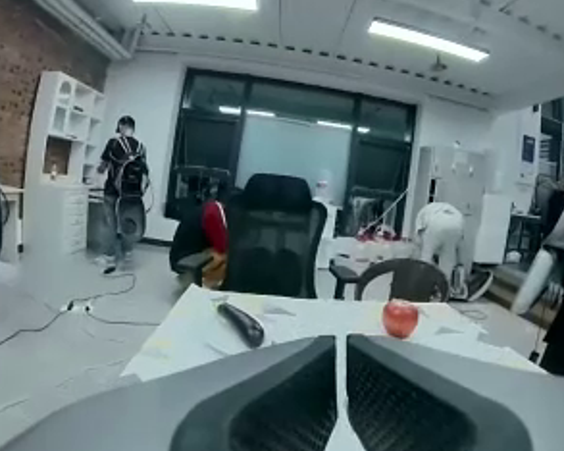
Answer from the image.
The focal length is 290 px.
Determine whether the surface at <497, 112> is positioned farther from the camera than the surface at <410, 280>.
A) Yes B) No
Answer: A) Yes
Please give distance of the surface at <410, 280> from the surface at <91, 295>.
A) 2.4 m B) 1.3 m C) 4.5 m D) 0.7 m
Answer: A) 2.4 m
The surface at <297, 72> — depth?
A) 6.9 m B) 3.7 m
Answer: B) 3.7 m
Range to the surface at <91, 295>?
A) 1.1 m B) 2.2 m
Answer: B) 2.2 m
